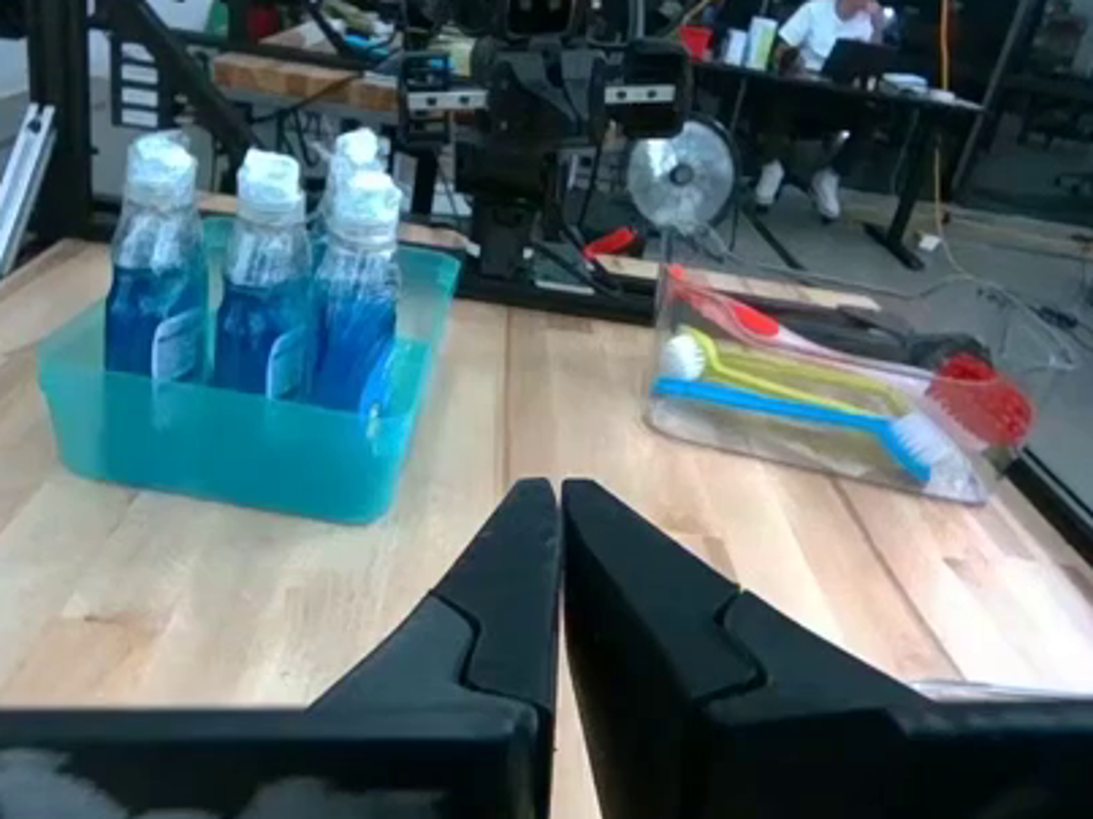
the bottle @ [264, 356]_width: 3.7 centimeters
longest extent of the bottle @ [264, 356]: 11.1 centimeters
